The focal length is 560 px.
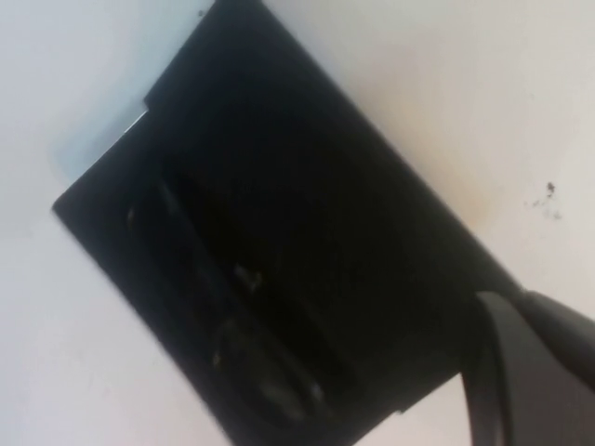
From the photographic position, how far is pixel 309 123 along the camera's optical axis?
229mm

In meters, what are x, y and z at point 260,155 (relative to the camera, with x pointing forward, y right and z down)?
(0.237, -0.015, -0.034)

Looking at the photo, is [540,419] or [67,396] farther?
[67,396]

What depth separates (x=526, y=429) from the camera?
6.3cm

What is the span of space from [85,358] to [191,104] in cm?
14.4

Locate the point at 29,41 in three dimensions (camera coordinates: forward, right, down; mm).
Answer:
(318, -149, -108)

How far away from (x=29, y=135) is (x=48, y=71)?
0.121ft

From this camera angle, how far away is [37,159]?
1.021ft

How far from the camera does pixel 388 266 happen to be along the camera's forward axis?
220mm

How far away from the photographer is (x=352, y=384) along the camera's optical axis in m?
0.225

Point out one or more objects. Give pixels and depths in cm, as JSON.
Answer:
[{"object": "case", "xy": [278, 214], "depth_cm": 23.5}]

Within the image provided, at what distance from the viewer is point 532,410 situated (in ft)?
0.226

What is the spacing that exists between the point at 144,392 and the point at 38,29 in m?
0.208

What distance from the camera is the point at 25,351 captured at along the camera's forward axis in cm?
30.5

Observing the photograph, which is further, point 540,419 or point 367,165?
point 367,165

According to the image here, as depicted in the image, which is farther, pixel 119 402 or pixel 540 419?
pixel 119 402

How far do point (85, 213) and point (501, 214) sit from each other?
0.188m

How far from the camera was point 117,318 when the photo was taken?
11.41 inches
